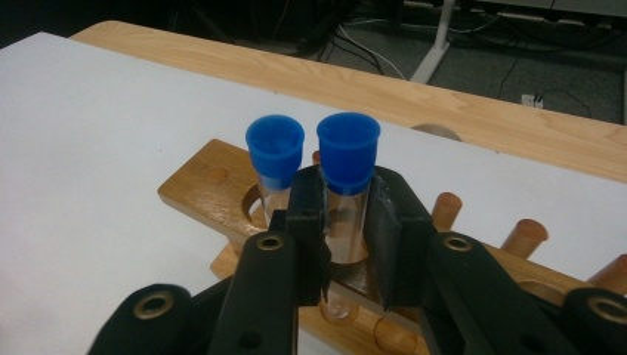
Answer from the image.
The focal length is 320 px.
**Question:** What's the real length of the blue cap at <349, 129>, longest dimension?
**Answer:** 0.019 m.

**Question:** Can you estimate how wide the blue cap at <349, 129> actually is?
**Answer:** 0.012 m.

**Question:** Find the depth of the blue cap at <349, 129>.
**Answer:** 0.072 m.

